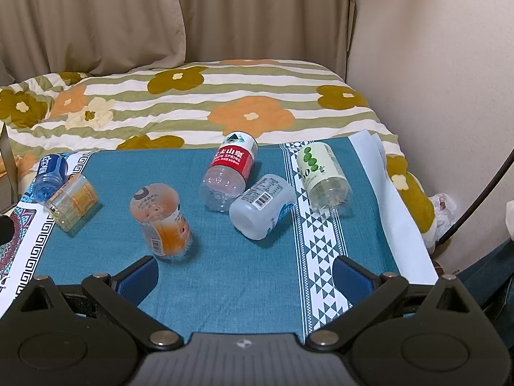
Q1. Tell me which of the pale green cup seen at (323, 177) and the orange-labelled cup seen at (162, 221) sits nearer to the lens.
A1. the orange-labelled cup

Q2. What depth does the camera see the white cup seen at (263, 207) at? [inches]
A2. 12.9 inches

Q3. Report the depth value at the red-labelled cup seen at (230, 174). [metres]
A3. 0.370 metres

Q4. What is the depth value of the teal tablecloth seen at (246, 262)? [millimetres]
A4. 339 millimetres

